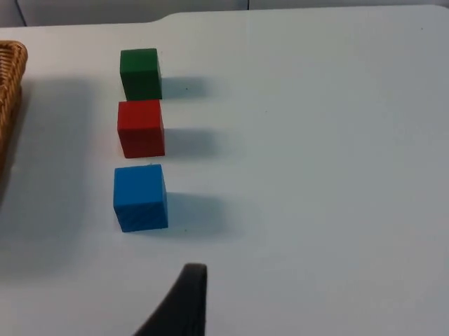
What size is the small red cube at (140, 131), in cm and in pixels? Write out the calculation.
Real size: about 6.7 cm
Edges: (138, 101), (142, 156)
Size in pixels = sqrt((142 - 138)^2 + (156 - 101)^2) = 55 px
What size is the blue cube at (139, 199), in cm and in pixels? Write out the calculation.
Real size: about 6.7 cm
Edges: (136, 167), (142, 229)
Size in pixels = sqrt((142 - 136)^2 + (229 - 167)^2) = 62 px
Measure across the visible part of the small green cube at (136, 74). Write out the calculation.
Real size: about 4.9 cm
Edges: (121, 75), (159, 73)
Size in pixels = sqrt((159 - 121)^2 + (75 - 73)^2) = 38 px
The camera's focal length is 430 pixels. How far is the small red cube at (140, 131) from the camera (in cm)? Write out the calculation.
Distance = focal length * real size / size in pixels = 430 * 6.7 / 55 = 52.4 cm
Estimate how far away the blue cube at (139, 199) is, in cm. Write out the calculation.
Distance = focal length * real size / size in pixels = 430 * 6.7 / 62 = 46.5 cm
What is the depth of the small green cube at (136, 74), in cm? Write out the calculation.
Distance = focal length * real size / size in pixels = 430 * 4.9 / 38 = 55.4 cm
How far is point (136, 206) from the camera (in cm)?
41.8
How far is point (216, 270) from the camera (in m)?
0.425
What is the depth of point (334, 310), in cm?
39.8
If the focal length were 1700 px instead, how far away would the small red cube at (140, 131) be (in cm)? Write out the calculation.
Distance = focal length * real size / size in pixels = 1700 * 6.7 / 55 = 207.1 cm
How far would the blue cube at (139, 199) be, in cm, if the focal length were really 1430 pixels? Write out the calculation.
Distance = focal length * real size / size in pixels = 1430 * 6.7 / 62 = 154.5 cm
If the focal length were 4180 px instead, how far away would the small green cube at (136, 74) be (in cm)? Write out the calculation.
Distance = focal length * real size / size in pixels = 4180 * 4.9 / 38 = 539.0 cm
